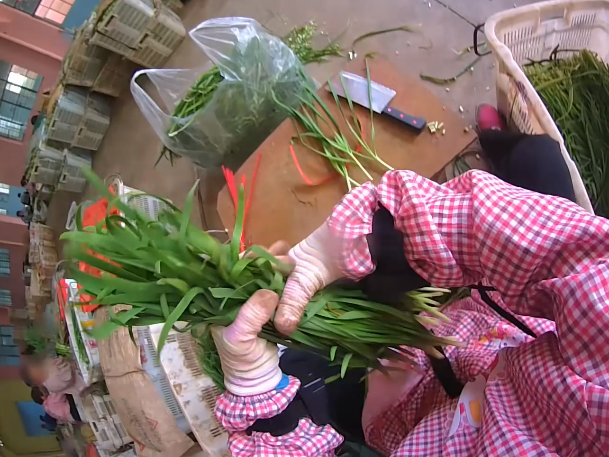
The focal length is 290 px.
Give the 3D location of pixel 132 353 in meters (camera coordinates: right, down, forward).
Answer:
(-0.746, 0.523, 1.002)

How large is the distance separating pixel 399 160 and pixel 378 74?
0.823 feet

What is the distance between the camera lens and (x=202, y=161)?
1038 millimetres

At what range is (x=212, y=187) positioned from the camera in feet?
4.664

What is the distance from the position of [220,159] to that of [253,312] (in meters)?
0.869

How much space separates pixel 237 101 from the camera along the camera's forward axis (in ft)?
2.804

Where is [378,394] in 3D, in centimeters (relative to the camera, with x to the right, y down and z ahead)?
(11.2, 27.4, 41.1)

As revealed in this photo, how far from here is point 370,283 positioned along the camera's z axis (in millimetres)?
317

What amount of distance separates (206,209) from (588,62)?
1.618 meters

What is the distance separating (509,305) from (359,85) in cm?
60.1

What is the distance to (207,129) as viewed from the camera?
900 millimetres

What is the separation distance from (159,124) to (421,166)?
37.26 inches

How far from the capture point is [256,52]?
2.491 ft

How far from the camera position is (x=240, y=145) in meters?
0.957

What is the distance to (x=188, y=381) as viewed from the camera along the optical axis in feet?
2.913

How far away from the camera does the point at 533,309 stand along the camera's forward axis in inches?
7.56

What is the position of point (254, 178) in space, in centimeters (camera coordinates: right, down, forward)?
(-13.6, -13.3, 77.8)

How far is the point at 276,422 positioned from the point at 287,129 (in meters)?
0.673
